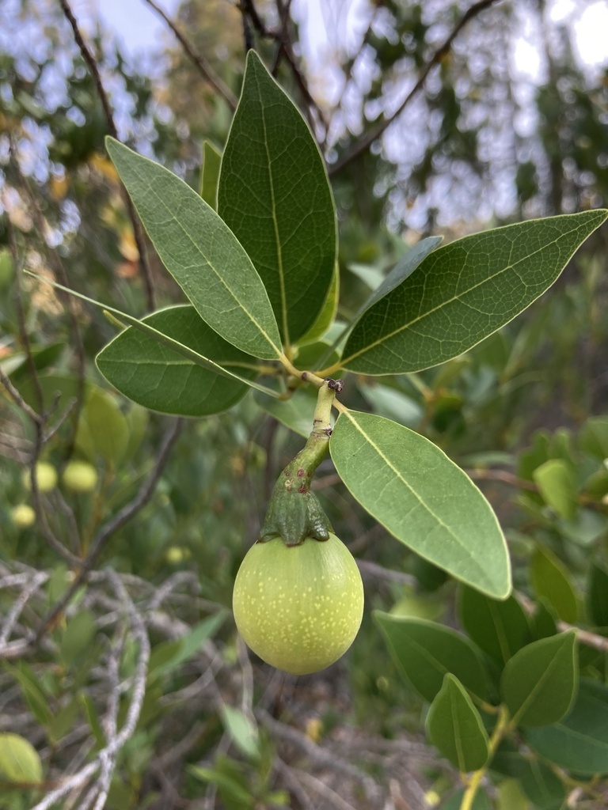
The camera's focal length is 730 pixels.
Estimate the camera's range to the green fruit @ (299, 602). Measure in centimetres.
Its depth is about 13.2 centimetres.

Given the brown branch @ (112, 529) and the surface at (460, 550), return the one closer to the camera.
The surface at (460, 550) is closest.

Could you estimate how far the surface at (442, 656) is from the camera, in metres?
0.207 metres from the camera.

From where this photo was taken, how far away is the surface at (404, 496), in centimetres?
That's 12.3 centimetres.

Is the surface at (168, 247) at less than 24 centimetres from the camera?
Yes

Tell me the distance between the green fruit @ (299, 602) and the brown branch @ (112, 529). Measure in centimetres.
Around 12.5 centimetres.

